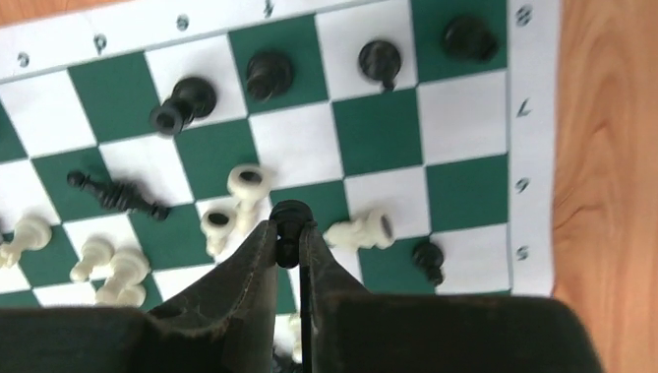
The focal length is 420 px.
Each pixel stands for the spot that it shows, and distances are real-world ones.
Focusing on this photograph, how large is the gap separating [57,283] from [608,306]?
0.299m

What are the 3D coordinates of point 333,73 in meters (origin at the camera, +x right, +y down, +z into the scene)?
(0.002, -0.048, 0.177)

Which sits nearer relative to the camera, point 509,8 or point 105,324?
point 105,324

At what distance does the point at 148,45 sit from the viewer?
0.172 meters

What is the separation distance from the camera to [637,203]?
8.02 inches

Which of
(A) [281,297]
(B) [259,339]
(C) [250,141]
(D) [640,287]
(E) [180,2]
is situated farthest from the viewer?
(D) [640,287]

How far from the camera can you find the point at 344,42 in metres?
0.172

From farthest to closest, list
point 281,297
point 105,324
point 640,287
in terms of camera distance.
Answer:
point 640,287
point 281,297
point 105,324

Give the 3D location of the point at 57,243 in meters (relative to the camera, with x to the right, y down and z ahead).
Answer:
(-0.144, 0.030, 0.216)

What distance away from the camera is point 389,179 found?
198 millimetres

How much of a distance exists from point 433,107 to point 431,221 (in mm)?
57

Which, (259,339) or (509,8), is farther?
(509,8)

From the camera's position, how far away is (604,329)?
23.7 centimetres

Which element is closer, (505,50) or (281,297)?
(281,297)

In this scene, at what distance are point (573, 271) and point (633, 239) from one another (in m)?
0.031

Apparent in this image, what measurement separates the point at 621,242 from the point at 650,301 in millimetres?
44

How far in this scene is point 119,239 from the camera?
0.702ft

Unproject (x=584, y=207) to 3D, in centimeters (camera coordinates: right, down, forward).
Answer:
(12.0, 1.0, 20.5)

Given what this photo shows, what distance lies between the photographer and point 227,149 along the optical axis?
192mm

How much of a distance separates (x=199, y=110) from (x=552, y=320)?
0.162 meters

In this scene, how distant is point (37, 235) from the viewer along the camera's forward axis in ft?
0.677

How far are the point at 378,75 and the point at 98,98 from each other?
124 millimetres

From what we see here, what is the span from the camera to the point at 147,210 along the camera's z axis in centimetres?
19.8
